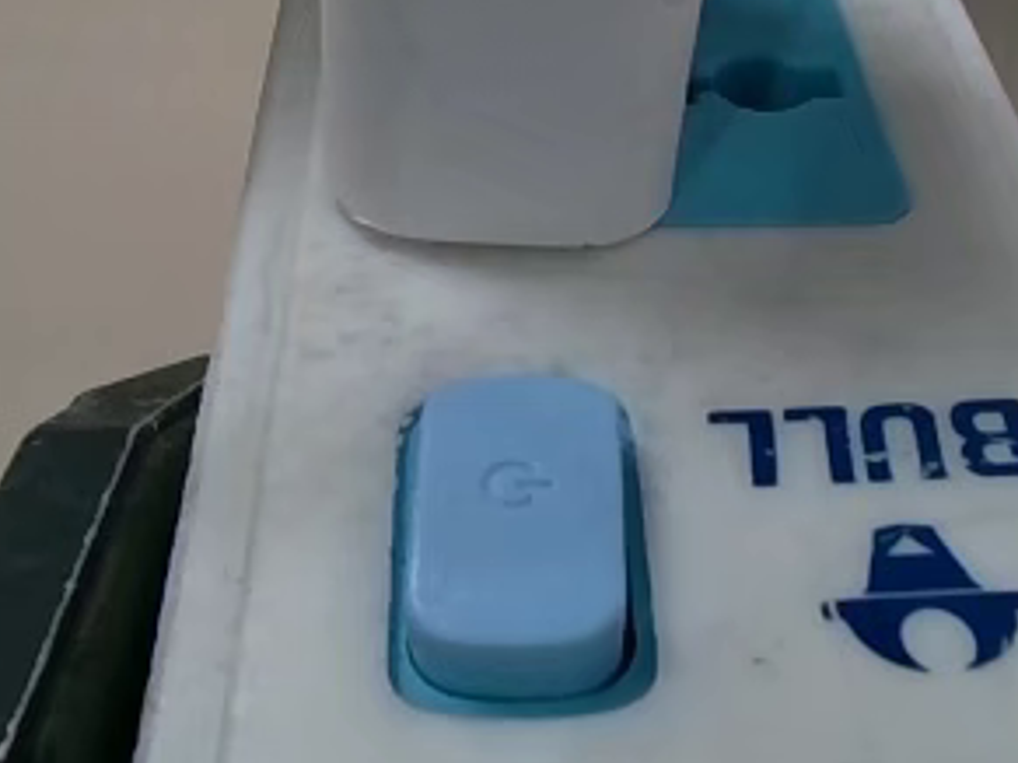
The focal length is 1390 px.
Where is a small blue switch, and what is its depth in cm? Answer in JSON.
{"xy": [515, 495], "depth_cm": 6.7}
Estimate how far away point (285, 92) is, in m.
0.096
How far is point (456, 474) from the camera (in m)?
0.068
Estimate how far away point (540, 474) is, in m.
0.068
